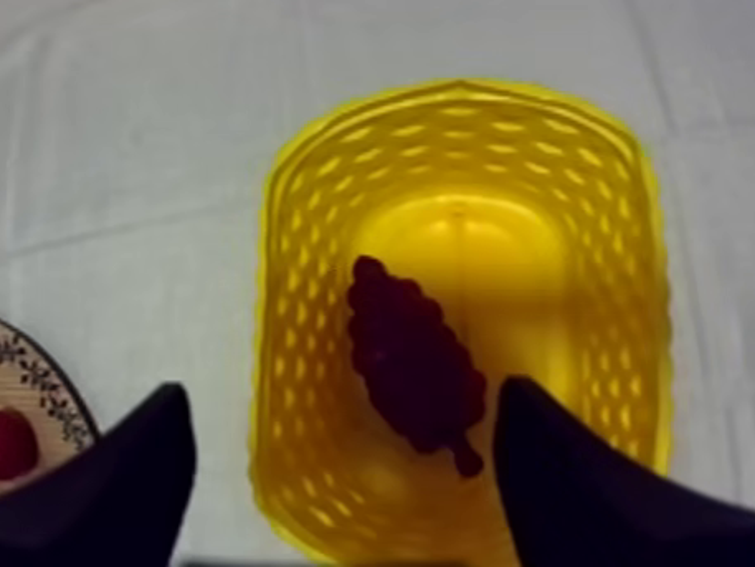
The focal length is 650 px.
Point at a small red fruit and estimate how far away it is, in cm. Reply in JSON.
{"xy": [0, 442], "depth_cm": 34.5}
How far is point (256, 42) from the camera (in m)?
0.43
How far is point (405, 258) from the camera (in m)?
0.38
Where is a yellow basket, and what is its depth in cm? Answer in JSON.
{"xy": [474, 179], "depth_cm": 37.0}
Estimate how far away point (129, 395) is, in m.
0.38
